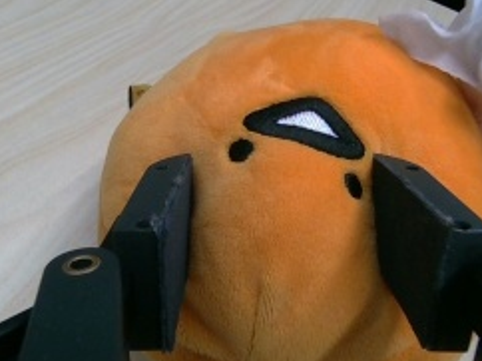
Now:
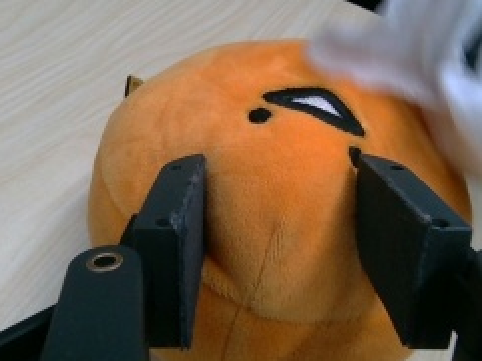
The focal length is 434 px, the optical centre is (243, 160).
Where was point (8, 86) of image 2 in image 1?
[67, 54]
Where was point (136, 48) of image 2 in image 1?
[187, 23]
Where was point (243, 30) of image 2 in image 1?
[293, 10]
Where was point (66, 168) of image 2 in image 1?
hidden
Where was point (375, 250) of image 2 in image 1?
on the gripper
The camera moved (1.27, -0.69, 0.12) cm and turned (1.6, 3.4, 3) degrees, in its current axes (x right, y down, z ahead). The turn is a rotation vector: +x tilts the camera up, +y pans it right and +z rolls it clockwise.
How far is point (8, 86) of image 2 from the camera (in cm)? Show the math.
Same point in image 1: (67, 54)
Lens distortion: small
Corrected for the turn = (67, 54) rotated by (-1.6, -3.4, -3) degrees = (32, 74)
Shift in x = 32 − 8 = 24 px
Pixels from centre = 32 − 243 = -211 px
Depth = (focal length × move right − pixels from centre × move ahead) ÷ shift = (434 × 1.27 − (-211) × 0.12) ÷ 24 = (551.18 − (-25.32)) ÷ 24 = 576.5 ÷ 24 = 24.0 cm
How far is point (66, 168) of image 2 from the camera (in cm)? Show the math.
Same point in image 1: hidden, so can't triangulate
Depth ≈ 20.8 cm
